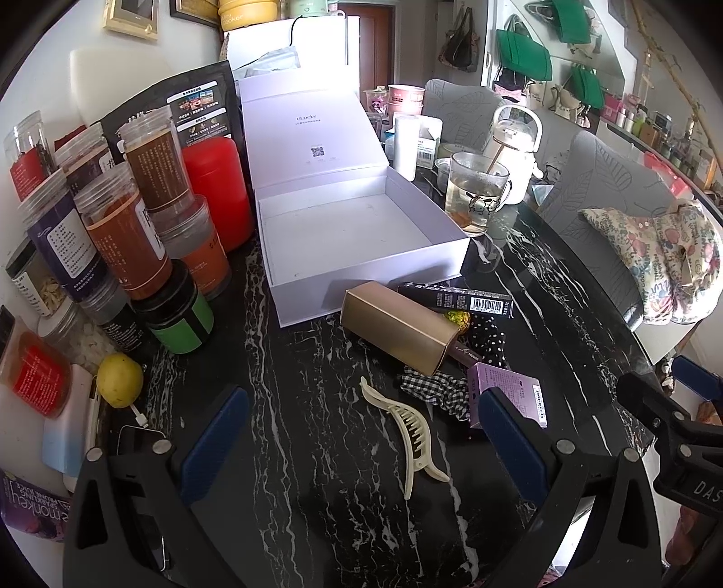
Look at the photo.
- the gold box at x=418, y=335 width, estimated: 52 millimetres
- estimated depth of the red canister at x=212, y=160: 263 millimetres
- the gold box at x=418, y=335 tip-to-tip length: 100 millimetres
